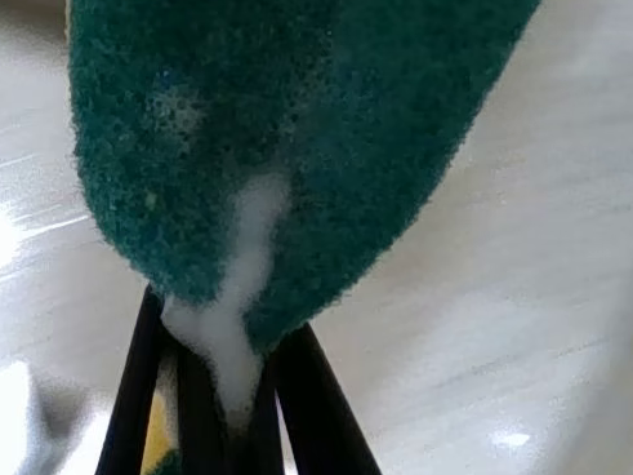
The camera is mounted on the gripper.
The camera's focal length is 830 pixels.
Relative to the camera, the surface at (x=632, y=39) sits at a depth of 25.3 cm.
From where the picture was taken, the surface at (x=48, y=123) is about 23.7 cm away.
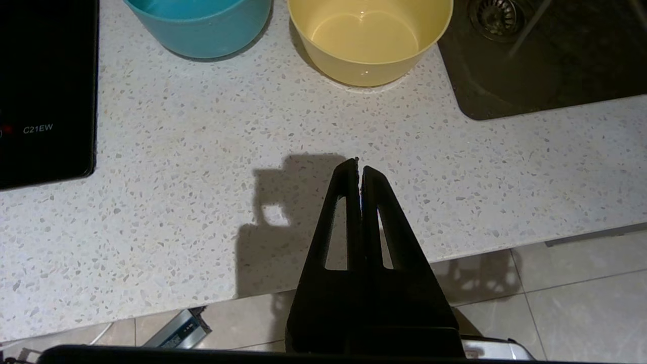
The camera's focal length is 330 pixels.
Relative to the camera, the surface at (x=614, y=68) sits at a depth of 30.3 cm.
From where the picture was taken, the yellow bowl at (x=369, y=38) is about 29.8 cm away.
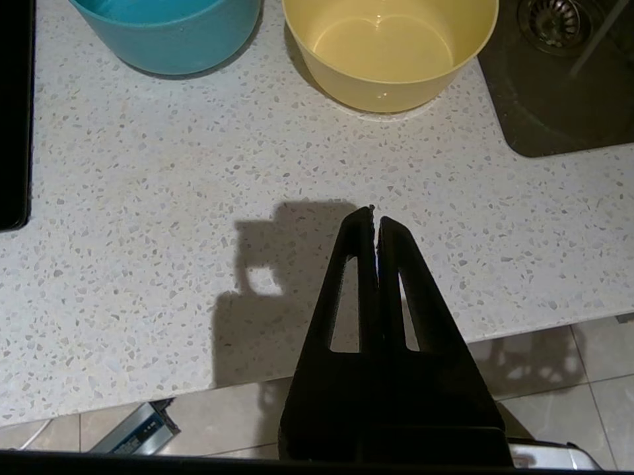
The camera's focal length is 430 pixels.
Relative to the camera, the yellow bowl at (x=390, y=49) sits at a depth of 30.0 cm.
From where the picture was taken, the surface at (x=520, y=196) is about 26.8 cm away.
